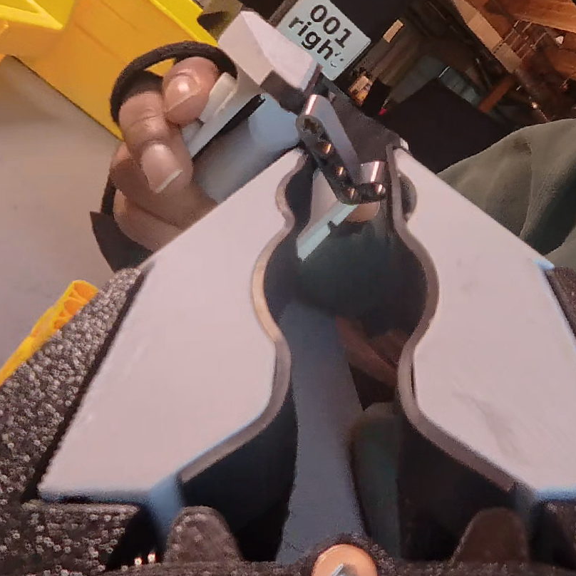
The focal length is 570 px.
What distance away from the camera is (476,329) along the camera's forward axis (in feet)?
0.272

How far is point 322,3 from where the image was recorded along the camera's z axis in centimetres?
26.2

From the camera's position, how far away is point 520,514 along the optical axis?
64 millimetres

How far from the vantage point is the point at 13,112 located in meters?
0.374

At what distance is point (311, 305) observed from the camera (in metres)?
0.469

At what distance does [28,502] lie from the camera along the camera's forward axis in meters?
0.070

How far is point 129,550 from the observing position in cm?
6.5

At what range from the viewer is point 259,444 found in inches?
2.88
